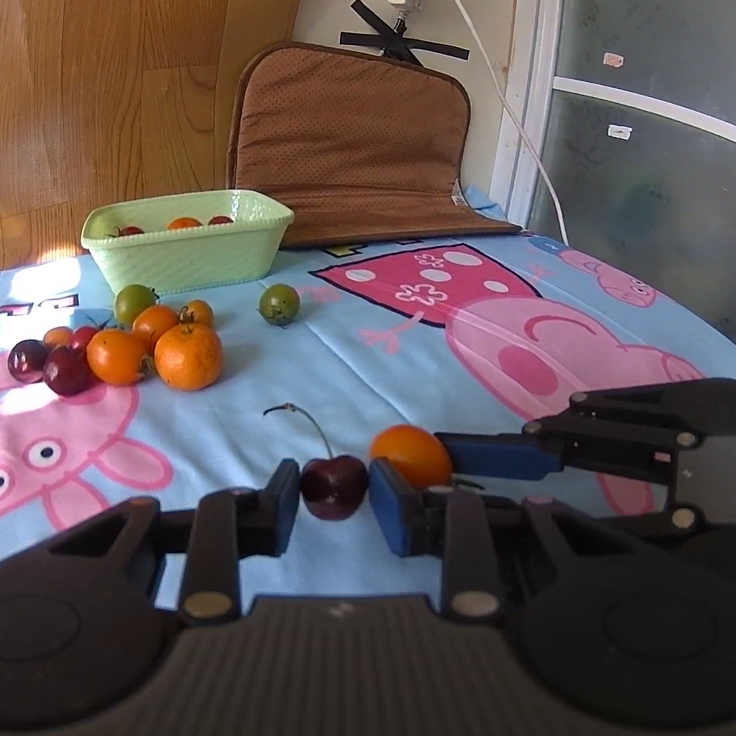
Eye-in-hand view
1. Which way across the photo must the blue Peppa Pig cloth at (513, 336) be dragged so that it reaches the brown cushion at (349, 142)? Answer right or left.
Left
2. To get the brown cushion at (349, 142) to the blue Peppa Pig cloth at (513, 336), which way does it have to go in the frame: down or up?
Down
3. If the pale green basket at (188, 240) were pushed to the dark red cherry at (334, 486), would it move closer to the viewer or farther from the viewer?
Closer
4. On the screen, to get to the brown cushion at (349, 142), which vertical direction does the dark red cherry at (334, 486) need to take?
Up
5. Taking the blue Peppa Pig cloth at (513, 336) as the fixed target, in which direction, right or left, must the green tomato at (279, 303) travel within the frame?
Right
